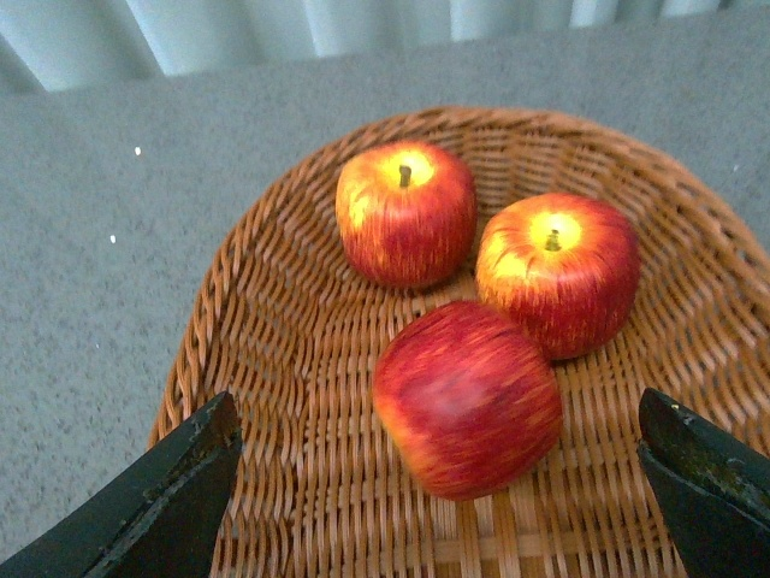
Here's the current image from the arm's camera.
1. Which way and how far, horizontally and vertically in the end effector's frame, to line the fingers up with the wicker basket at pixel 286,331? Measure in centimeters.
left: 5.9 centimeters, then down: 7.1 centimeters
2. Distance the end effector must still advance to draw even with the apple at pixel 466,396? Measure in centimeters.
4.1 centimeters
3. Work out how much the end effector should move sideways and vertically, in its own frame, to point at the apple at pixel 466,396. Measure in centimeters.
right: 1.7 centimeters, then down: 3.6 centimeters
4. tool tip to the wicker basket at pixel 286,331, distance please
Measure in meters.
0.158 meters
